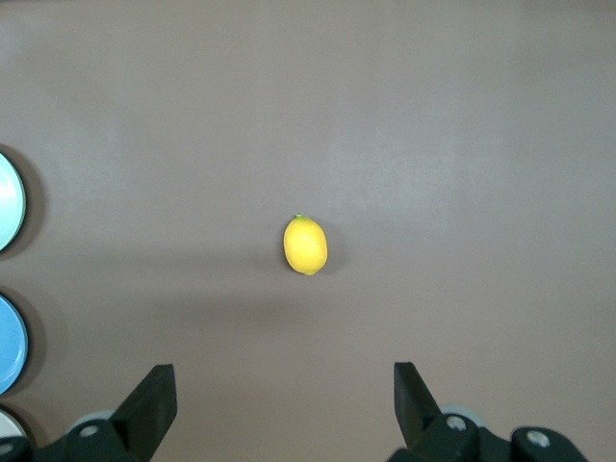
> Could you estimate how far the spot at pixel (232, 259) is from the camera?
~589mm.
> Estimate the camera's range to the spot at pixel (108, 330).
~602mm.
> how far the spot at pixel (89, 223) from the spot at pixel (567, 112)
~762mm.
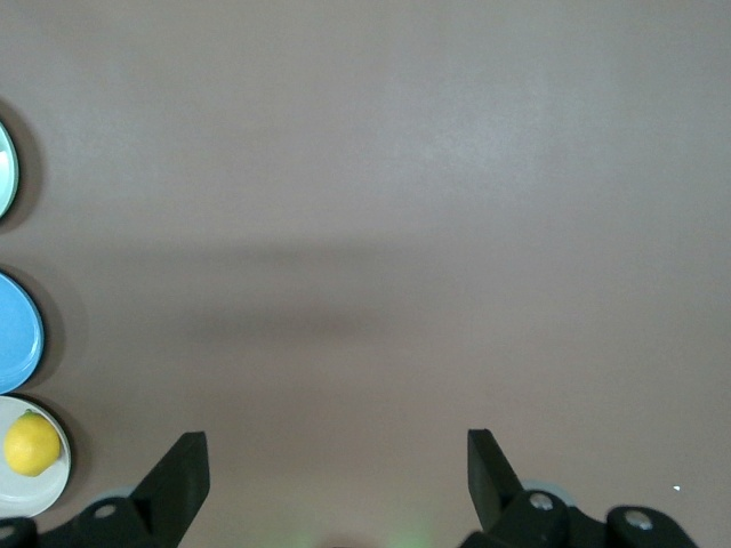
> Could you estimate how far the spot at pixel (567, 58) is from the camera?
~520mm.
> Estimate the camera's range to the spot at pixel (431, 448).
~632mm.
> how far the spot at pixel (478, 169) from the spot at pixel (462, 268)
~128mm.
